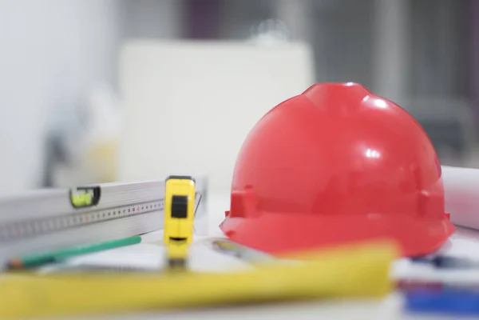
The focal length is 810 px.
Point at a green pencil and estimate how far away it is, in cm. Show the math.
Location: (69, 253)
Edge pixels: (8, 266), (140, 238)
Span in the image = sqrt((140 - 8)^2 + (266 - 238)^2) = 135 px
True span ≈ 13.0 cm
Depth = focal length * true span / span in the image = 810 * 13.0 / 135 = 78.0 cm
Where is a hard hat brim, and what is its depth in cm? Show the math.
Location: (336, 231)
Edge pixels: (221, 230), (453, 231)
Span in the image = sqrt((453 - 221)^2 + (231 - 230)^2) = 232 px
True span ≈ 24.5 cm
Depth = focal length * true span / span in the image = 810 * 24.5 / 232 = 85.5 cm
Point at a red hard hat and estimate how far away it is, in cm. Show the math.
Location: (337, 176)
Edge pixels: (233, 176), (441, 176)
Span in the image = 441 - 233 = 208 px
True span ≈ 22.3 cm
Depth = focal length * true span / span in the image = 810 * 22.3 / 208 = 86.8 cm
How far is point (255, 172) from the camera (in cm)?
90.1
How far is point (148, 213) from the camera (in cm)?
96.4
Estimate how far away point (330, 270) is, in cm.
68.0
